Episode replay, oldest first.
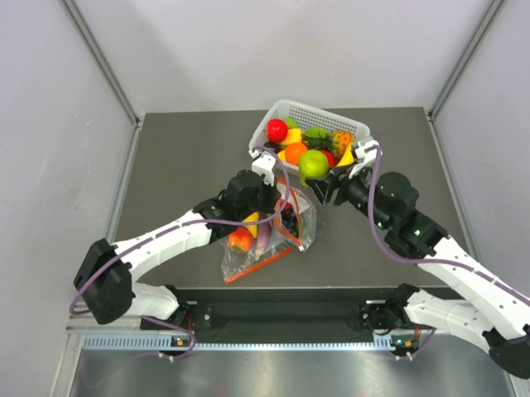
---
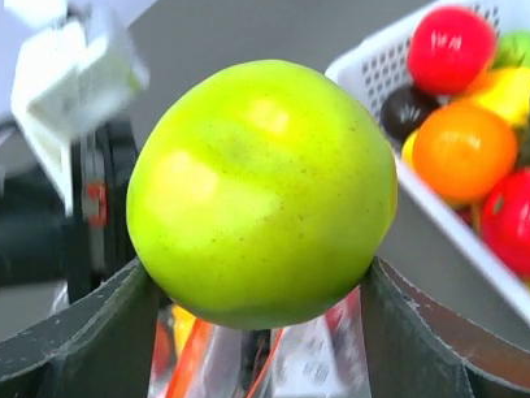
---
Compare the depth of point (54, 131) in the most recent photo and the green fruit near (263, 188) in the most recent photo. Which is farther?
Point (54, 131) in the most recent photo.
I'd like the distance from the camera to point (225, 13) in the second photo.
Approximately 30in.
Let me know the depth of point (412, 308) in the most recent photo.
Approximately 4in.
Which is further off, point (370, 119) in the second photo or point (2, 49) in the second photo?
Point (2, 49) in the second photo.
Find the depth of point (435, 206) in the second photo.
Approximately 15in.
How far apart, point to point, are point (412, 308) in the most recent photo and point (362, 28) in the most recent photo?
Approximately 24in.
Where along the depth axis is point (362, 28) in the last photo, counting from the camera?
Approximately 26in.
